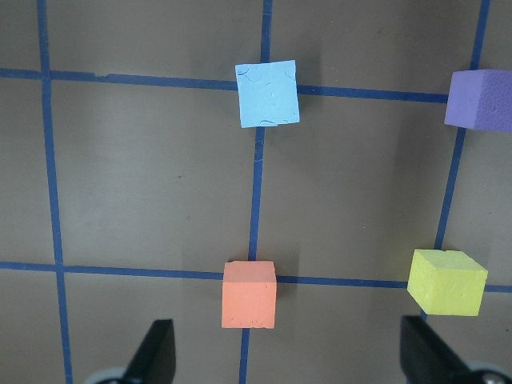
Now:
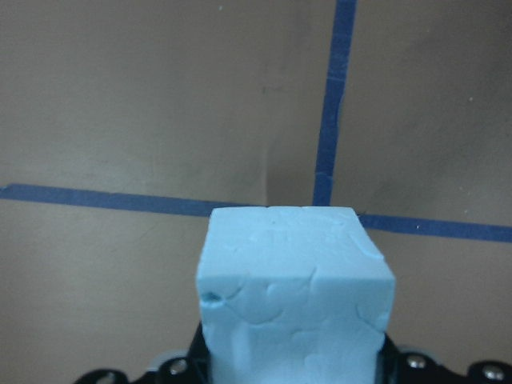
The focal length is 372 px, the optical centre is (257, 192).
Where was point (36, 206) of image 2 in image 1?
[121, 85]
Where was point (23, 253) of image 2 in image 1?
[113, 112]
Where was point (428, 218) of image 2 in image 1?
[318, 85]
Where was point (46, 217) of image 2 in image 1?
[125, 91]
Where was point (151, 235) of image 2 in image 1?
[179, 100]
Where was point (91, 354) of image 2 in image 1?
[147, 172]
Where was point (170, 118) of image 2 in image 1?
[188, 36]
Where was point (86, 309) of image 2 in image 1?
[145, 144]
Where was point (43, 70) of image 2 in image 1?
[127, 14]
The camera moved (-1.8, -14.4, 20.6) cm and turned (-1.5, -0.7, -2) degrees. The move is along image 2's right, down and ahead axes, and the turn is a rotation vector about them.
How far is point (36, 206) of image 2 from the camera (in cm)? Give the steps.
In image 1: (121, 85)
Lens distortion: small
Corrected for the turn = (121, 85) rotated by (1.5, 0.7, 2) degrees = (129, 70)
Parallax in y = 70 - 206 = -136 px
Pixels from centre = 70 - 192 = -122 px
Depth = (focal length * move down - pixels from centre * move ahead) / parallax = (372 * (-14.4) - (-122) * 20.6) / (-136) = (-5356.8 - (-2513.2)) / (-136) = -2843.6 / (-136) = 20.9 cm
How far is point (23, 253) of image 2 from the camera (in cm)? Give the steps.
In image 1: (113, 112)
Lens distortion: small
Corrected for the turn = (113, 112) rotated by (1.5, 0.7, 2) degrees = (120, 97)
Parallax in y = 97 - 253 = -156 px
Pixels from centre = 97 - 192 = -95 px
Depth = (focal length * move down - pixels from centre * move ahead) / parallax = (372 * (-14.4) - (-95) * 20.6) / (-156) = (-5356.8 - (-1957)) / (-156) = -3399.8 / (-156) = 21.8 cm
